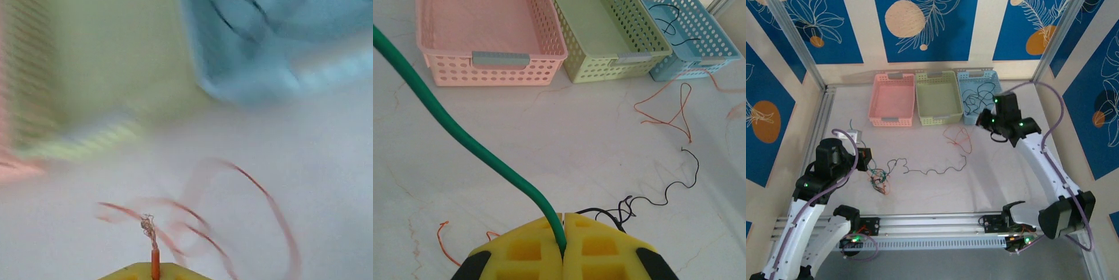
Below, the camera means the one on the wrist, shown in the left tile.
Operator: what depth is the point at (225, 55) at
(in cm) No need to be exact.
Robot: 36 centimeters
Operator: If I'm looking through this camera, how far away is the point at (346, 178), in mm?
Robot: 295 millimeters
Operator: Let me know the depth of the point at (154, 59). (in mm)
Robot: 395 millimeters
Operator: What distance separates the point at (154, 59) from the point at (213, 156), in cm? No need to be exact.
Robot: 13 centimeters
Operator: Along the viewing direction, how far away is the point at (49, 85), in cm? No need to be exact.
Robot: 43 centimeters
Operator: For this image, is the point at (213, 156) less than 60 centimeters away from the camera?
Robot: yes
